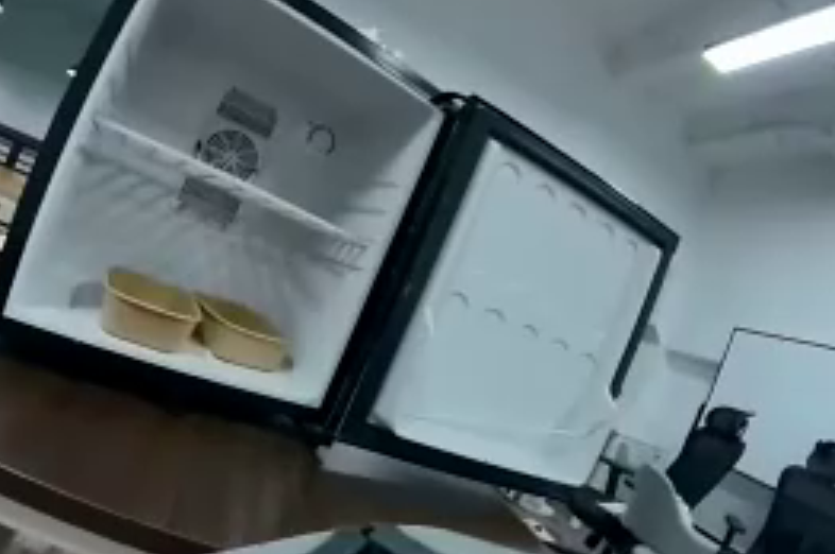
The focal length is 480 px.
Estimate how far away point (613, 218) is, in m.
0.658
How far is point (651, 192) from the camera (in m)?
3.637
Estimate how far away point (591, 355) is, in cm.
67.8
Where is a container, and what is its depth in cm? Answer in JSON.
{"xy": [151, 313], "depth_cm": 49.8}
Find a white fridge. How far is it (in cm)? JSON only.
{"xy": [457, 284], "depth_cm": 59.4}
